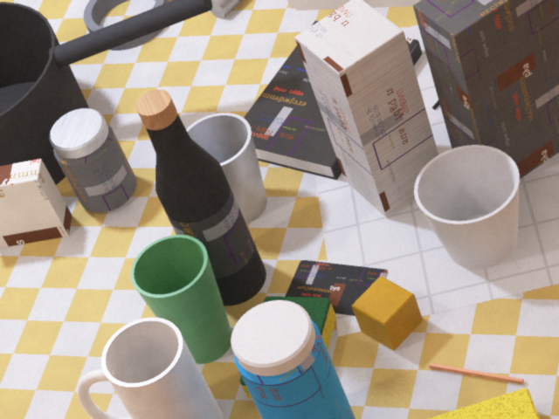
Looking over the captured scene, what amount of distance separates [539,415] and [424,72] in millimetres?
431

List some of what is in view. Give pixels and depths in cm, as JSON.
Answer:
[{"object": "cup", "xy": [470, 196], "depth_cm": 136.5}]

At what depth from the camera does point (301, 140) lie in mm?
1481

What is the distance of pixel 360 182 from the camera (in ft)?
4.64

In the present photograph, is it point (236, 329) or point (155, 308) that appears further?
point (155, 308)

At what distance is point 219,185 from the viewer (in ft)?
4.27

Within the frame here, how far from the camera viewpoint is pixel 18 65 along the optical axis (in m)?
1.67

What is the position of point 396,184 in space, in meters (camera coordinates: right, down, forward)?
(0.106, -0.023, 1.391)

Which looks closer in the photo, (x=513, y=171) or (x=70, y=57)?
(x=513, y=171)

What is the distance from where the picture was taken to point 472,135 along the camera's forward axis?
4.421ft

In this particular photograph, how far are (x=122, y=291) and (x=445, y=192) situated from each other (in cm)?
31.9

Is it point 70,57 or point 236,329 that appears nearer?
point 236,329

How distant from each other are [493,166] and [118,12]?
1.869ft

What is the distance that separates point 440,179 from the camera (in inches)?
52.96

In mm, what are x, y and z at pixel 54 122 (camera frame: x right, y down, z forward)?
(-224, -86, 1529)

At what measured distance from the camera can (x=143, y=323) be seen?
125.1cm

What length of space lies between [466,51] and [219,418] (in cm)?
36.9

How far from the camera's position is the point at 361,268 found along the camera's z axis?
137.6cm
